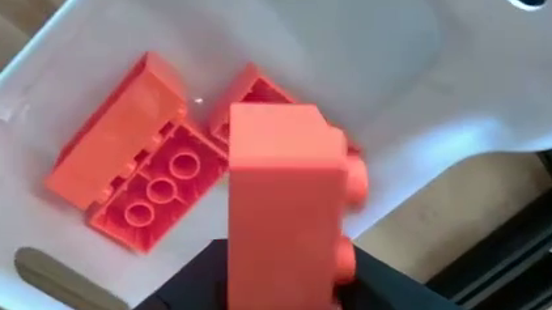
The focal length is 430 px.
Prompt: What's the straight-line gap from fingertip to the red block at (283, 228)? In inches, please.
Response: roughly 1.4 inches

